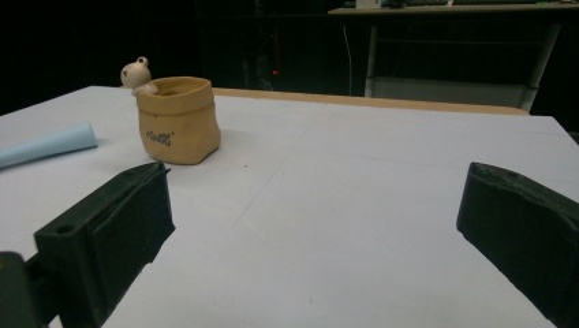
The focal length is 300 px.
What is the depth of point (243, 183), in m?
0.280
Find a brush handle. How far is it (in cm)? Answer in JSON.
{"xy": [48, 145], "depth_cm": 33.9}
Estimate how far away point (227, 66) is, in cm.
168.8
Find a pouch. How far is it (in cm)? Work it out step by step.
Position in the image: (176, 119)
Edges: (140, 126), (214, 116)
Apparent span = √((214 - 140)² + (126 - 116)²) = 75 px
Real span ≈ 7.6 cm
Distance = focal length · real span / apparent span = 300 · 7.6 / 75 = 30.4 cm
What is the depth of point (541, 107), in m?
1.430
